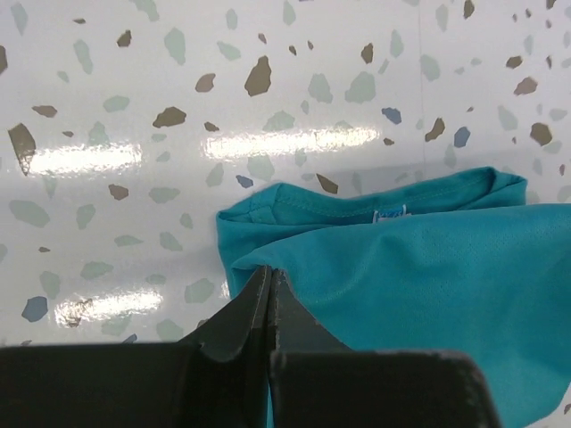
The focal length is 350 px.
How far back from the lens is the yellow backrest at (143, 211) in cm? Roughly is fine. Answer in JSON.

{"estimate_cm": null}

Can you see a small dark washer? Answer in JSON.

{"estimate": false}

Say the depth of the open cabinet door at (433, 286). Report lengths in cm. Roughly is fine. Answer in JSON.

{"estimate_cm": null}

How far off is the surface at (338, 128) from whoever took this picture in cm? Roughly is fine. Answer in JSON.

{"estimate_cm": 23}

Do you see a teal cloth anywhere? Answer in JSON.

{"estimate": true}

